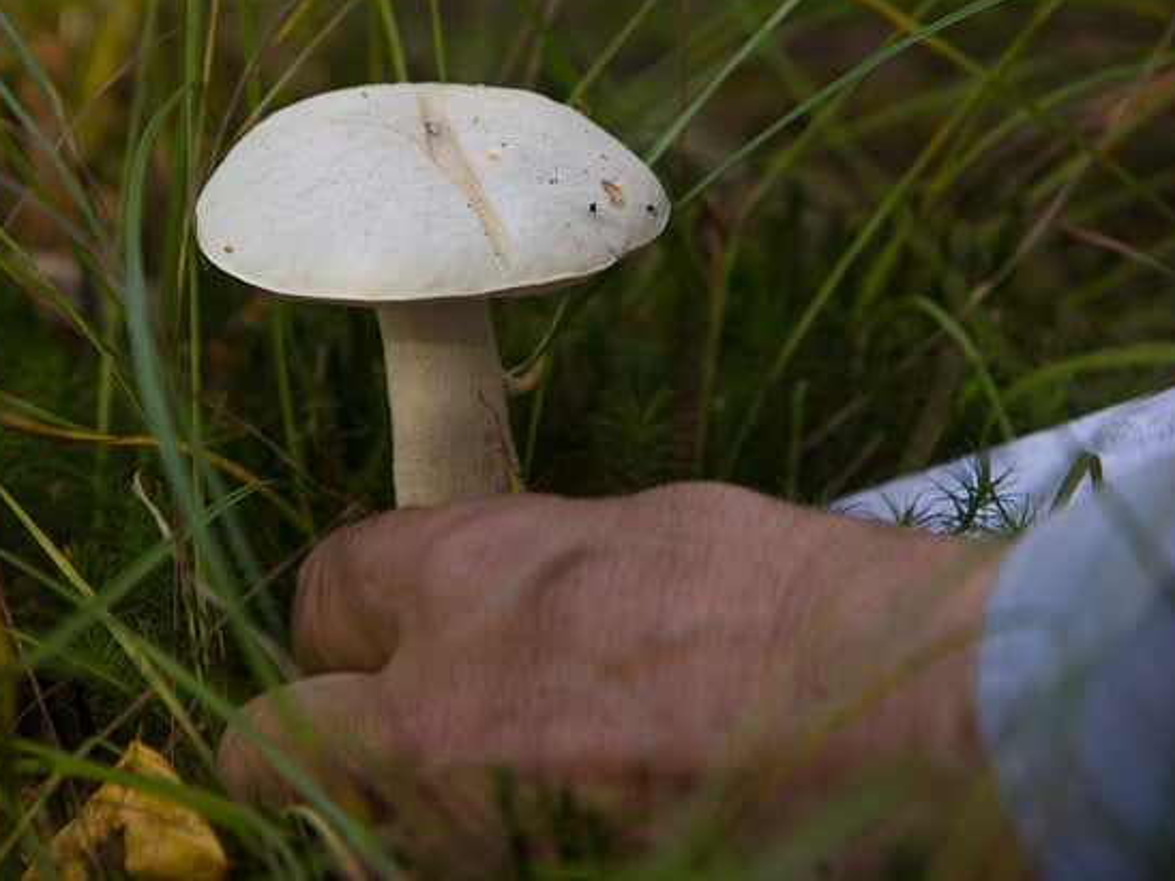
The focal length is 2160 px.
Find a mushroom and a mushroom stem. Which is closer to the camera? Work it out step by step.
Mushroom: pixel (429, 243), depth ~ 35.4 cm
Mushroom stem: pixel (447, 401), depth ~ 40.2 cm
Comparison: 35.4 < 40.2
Closer to the camera: mushroom
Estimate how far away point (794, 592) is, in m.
0.33
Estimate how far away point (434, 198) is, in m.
0.36
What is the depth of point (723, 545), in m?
0.34
